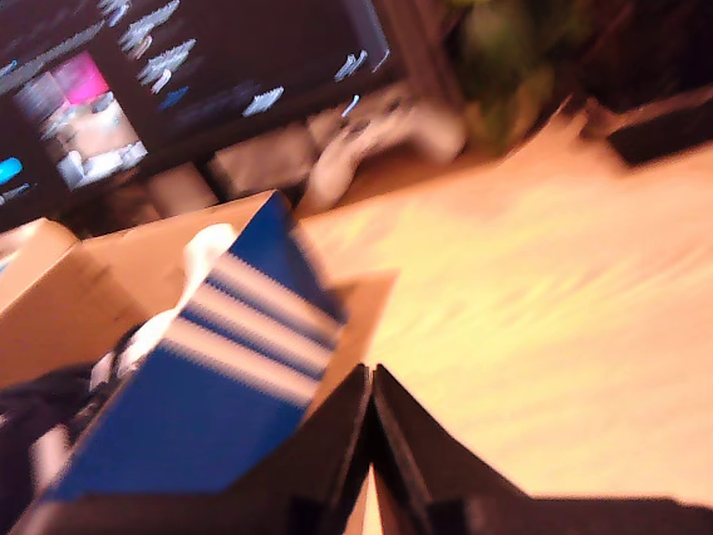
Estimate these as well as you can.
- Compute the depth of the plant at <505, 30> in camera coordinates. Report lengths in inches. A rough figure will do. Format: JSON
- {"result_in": 15}
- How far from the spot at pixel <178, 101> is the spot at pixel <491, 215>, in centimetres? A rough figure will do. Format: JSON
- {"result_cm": 28}
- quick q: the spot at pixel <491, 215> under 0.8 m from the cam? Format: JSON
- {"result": true}
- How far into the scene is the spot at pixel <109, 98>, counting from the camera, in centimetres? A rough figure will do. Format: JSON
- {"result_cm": 50}
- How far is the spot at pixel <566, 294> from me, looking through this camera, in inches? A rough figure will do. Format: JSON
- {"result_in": 13}
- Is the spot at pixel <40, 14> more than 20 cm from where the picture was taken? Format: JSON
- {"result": true}
